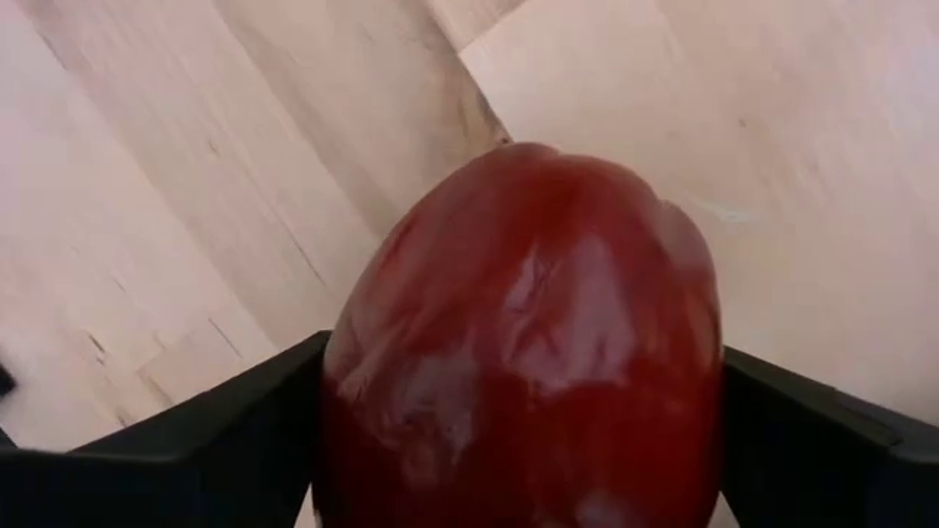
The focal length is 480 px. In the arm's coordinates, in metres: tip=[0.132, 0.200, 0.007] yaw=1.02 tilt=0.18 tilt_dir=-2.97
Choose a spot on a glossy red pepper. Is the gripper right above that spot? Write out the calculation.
Glossy red pepper: pixel (530, 338)
Where the gripper would land: (511, 348)
Offset right in the picture ~ 0.003 m
Offset up in the picture ~ 0.018 m
Picture right, in the arm's axes = (cos(yaw), sin(yaw)) = (cos(1.02), sin(1.02)) = (0.523, 0.852)
Picture up, in the arm's axes = (-sin(yaw), cos(yaw)) = (-0.852, 0.523)
Move = offset right * picture right + offset up * picture up = 0.003 * (0.523, 0.852) + 0.018 * (-0.852, 0.523) = (-0.014, 0.012) m
Target = tip + move = (0.132, 0.200) + (-0.014, 0.012) = (0.118, 0.212) m
Length of the move = sqrt((-0.014)**2 + 0.012**2) = 0.018 m
Lined up (within 0.02 m)? 0.018 < 0.02, so yes
